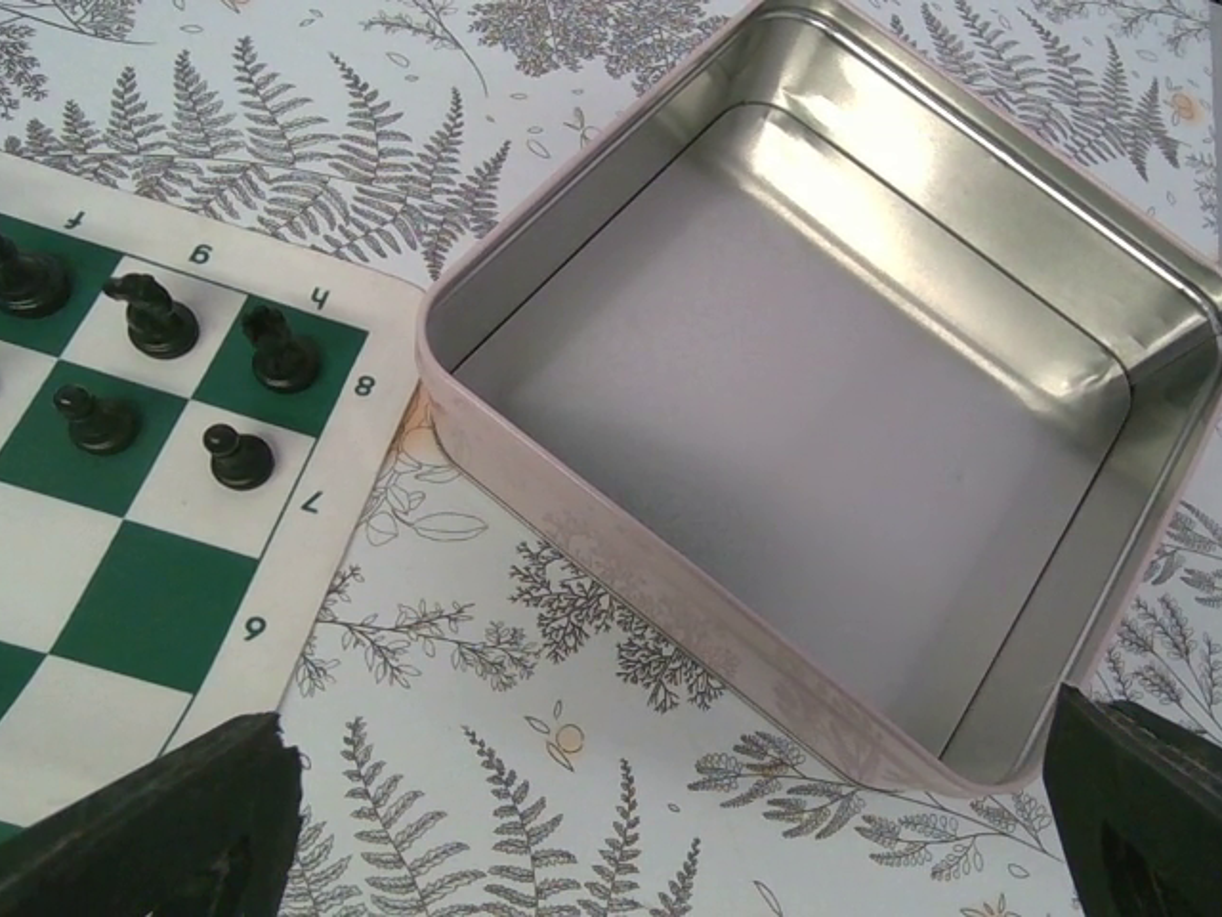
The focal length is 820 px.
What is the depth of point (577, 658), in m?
0.23
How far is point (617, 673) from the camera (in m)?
0.23
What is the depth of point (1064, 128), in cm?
33.5
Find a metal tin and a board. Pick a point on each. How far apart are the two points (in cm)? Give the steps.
Metal tin: at (823, 354), depth ≈ 27.7 cm
Board: at (94, 591), depth ≈ 20.9 cm
Offset in the image plane ≈ 21.2 cm
Depth offset = 27.7 − 20.9 = 6.8 cm
Distance = √(offset in the image plane² + depth offset²) = √(21.2² + 6.8²) = 22.3 cm
